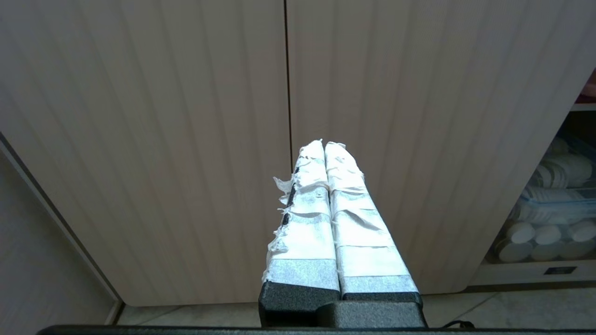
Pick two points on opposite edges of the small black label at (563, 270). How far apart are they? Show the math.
Real size: about 6.7 cm
Edge pixels: (546, 271), (574, 270)
Size in the image = sqrt((574 - 546)^2 + (271 - 270)^2) = 28 px
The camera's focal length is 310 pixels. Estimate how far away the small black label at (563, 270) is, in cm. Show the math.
Distance = focal length * real size / size in the image = 310 * 6.7 / 28 = 74.2 cm
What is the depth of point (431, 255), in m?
0.644
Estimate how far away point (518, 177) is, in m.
0.520
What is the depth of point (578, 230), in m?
0.712
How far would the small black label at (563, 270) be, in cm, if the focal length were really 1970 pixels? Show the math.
Distance = focal length * real size / size in the image = 1970 * 6.7 / 28 = 471.4 cm
